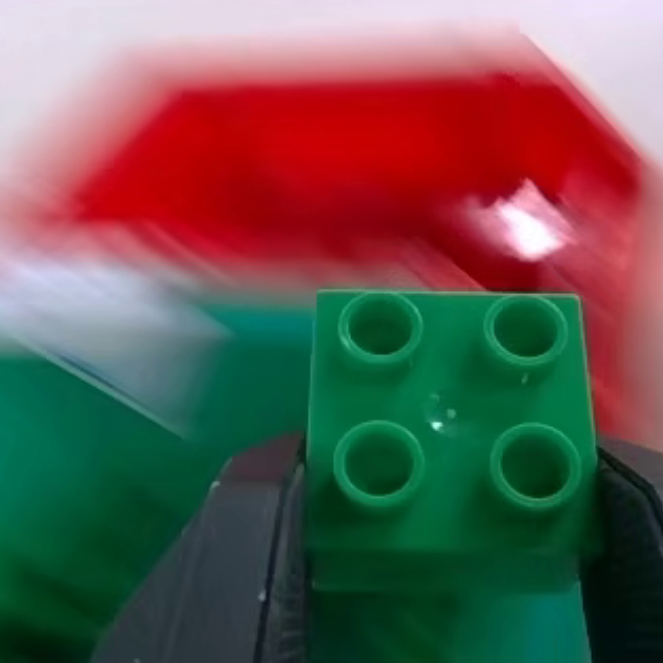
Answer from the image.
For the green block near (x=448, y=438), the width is 3.1 centimeters.
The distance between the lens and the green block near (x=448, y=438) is 8.9 centimeters.
